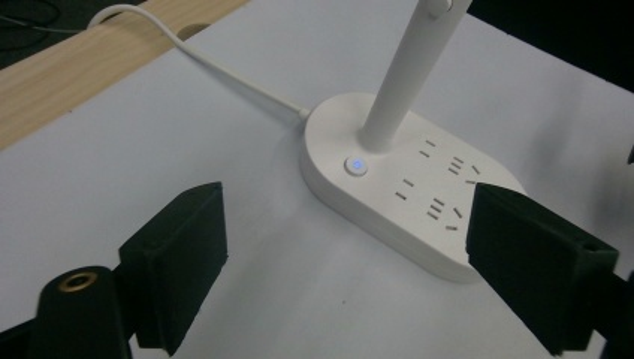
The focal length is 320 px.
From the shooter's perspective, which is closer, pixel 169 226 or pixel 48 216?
pixel 169 226

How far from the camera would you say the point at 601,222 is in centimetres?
27.0

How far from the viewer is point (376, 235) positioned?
227 millimetres

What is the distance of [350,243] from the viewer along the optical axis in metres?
0.227

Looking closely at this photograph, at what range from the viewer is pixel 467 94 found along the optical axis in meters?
0.330

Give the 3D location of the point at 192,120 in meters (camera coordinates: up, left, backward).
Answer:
(0.047, 0.100, -0.261)

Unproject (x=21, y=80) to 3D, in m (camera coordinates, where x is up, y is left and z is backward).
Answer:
(0.087, 0.259, -0.284)

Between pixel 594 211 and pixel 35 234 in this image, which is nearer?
pixel 35 234

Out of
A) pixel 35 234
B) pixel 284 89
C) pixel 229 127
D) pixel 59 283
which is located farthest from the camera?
pixel 284 89

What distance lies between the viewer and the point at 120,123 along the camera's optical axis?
0.818ft

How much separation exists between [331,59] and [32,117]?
265mm

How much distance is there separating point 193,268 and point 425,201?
0.175 metres

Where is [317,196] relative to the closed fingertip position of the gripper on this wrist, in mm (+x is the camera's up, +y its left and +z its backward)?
(-6, 9, -126)

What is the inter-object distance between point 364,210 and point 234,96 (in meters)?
0.153

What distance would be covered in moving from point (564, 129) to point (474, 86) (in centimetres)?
9.8

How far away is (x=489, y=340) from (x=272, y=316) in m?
0.140

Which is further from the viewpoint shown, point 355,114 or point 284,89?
point 284,89

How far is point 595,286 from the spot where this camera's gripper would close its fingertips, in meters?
0.068

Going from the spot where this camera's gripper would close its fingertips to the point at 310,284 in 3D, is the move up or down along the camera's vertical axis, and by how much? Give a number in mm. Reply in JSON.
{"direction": "down", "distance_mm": 62}

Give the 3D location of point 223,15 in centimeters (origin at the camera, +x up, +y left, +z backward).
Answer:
(18.5, 10.4, -36.6)

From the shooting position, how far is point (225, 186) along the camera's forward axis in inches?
9.27

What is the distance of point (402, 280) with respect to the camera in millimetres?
218

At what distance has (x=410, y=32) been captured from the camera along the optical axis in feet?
0.526

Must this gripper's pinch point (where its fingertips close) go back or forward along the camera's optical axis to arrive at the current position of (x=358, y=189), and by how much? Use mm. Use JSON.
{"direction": "forward", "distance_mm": 104}

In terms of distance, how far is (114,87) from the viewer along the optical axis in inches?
10.49

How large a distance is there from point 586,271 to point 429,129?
0.203m

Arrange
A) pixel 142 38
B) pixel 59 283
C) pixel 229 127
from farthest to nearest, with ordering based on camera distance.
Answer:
pixel 142 38 > pixel 229 127 > pixel 59 283
